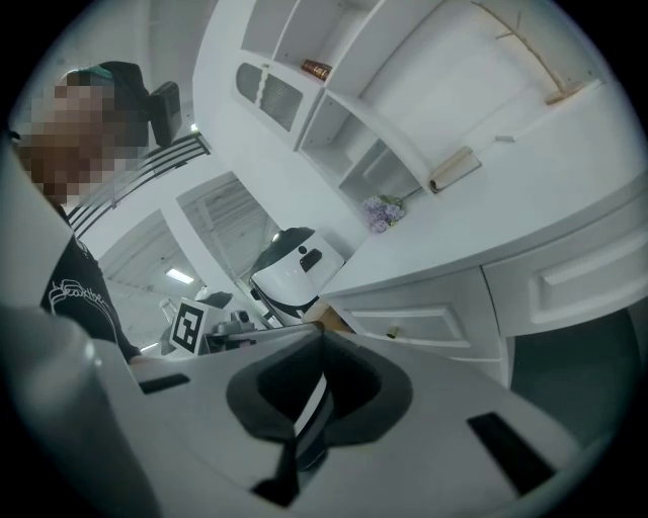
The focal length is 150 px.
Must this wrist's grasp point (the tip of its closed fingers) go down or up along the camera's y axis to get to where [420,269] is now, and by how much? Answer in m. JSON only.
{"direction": "up", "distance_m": 0.039}

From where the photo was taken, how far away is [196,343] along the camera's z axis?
124mm

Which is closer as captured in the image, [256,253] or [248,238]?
[248,238]

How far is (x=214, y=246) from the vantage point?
2.92m

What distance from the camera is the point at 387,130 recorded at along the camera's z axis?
40.0cm

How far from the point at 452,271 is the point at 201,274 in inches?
65.95

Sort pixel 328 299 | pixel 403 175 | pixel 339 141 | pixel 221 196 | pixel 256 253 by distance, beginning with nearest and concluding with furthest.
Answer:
pixel 328 299 → pixel 403 175 → pixel 339 141 → pixel 221 196 → pixel 256 253

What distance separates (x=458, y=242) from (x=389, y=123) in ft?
1.99

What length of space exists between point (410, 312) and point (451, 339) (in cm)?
9.5

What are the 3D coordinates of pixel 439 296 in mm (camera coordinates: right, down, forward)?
(159, 53, 178)

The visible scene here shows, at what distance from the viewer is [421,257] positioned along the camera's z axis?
0.20 m

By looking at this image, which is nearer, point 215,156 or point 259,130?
point 259,130

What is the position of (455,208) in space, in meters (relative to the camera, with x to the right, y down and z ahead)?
(0.239, -0.090, 0.222)

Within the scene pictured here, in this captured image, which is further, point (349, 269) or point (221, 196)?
point (221, 196)

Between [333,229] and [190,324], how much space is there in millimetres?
1071

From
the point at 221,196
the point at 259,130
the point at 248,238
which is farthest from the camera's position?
the point at 248,238

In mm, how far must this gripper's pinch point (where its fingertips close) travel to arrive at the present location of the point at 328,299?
322

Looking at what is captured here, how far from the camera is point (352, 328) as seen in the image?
44.2 centimetres

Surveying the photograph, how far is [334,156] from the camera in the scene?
660 millimetres

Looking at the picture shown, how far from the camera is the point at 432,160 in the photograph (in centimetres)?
47.2

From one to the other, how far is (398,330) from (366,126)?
78.8 cm

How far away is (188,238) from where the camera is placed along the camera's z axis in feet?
4.00

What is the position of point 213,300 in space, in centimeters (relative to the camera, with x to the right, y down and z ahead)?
(-55.4, 21.4, 65.3)

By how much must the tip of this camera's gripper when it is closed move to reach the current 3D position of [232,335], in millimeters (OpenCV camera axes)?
(-91, 30, 33)

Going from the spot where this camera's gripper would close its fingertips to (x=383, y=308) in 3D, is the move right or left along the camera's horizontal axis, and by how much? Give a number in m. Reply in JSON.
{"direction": "right", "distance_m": 0.125}

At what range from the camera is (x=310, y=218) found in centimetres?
123.5

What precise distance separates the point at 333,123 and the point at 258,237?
14.867 ft
